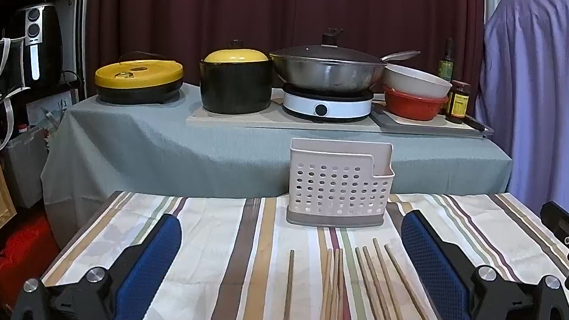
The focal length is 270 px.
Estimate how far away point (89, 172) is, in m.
0.610
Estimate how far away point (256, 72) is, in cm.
71.5
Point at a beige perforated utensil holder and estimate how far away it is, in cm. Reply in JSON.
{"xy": [339, 189], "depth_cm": 45.3}
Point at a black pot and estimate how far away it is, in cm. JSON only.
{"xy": [236, 84], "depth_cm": 70.1}
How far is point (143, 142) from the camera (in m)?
0.616
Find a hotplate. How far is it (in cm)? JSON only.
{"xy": [340, 108], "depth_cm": 65.9}
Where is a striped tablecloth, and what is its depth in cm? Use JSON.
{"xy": [207, 286], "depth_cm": 32.4}
